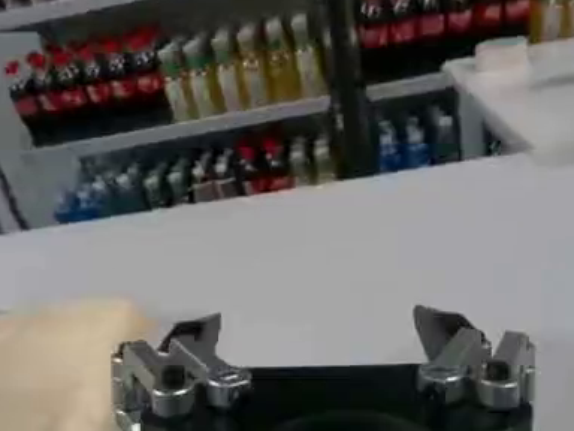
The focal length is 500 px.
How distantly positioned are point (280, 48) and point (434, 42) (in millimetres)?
401

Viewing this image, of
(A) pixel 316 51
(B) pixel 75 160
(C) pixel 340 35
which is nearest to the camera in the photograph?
(C) pixel 340 35

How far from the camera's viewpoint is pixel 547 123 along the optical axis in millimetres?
660

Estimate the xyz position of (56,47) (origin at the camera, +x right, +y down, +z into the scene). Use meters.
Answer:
(-0.747, -0.544, 1.630)

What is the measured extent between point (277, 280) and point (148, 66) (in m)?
1.075

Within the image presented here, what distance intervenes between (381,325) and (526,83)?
0.681 meters

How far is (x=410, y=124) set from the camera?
1434 mm

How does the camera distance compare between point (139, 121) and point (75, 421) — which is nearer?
point (75, 421)

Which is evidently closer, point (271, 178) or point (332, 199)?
point (332, 199)

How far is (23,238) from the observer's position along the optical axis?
65.9 centimetres

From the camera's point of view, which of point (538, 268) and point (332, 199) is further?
point (332, 199)

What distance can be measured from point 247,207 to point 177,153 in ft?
3.620

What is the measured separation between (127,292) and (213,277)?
84mm

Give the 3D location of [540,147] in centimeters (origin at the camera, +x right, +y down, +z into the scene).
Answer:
(31.1, -8.3, 59.2)

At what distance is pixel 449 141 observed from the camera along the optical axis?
1.327m

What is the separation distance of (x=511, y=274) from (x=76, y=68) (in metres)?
1.314

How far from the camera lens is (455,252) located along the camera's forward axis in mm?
426

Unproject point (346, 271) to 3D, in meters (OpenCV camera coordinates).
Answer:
(0.052, 0.049, 0.434)

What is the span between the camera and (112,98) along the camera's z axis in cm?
137.0

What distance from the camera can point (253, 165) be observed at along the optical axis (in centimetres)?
141.5

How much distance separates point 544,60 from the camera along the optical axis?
0.964m

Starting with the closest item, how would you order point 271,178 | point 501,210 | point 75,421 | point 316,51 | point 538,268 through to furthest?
point 75,421 < point 538,268 < point 501,210 < point 316,51 < point 271,178

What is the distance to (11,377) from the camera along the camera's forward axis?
1.235 feet
